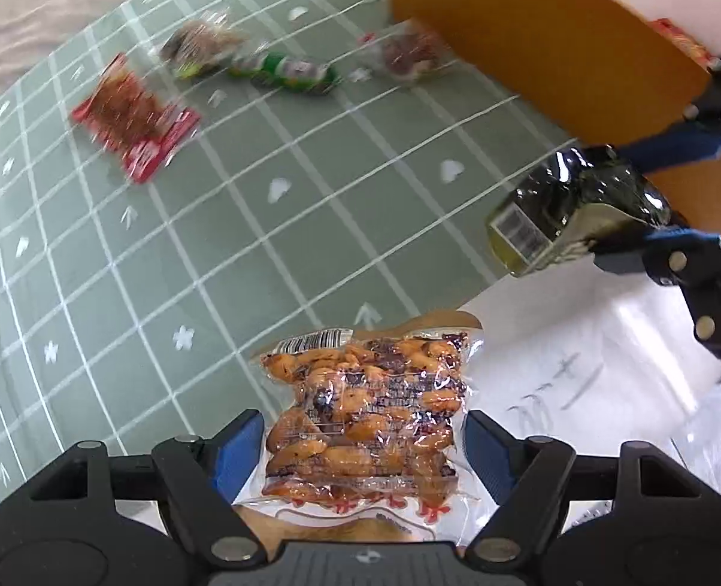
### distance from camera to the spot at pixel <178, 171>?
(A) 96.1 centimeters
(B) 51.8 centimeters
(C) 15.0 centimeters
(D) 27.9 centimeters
D

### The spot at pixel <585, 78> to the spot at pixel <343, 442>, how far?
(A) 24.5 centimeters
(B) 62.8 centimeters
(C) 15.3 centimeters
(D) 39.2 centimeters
A

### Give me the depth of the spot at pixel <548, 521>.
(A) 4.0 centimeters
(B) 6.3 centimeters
B

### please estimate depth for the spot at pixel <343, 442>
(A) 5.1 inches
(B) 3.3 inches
A

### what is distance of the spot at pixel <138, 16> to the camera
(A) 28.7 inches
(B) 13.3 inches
B

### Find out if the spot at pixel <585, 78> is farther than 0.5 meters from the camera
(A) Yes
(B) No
B

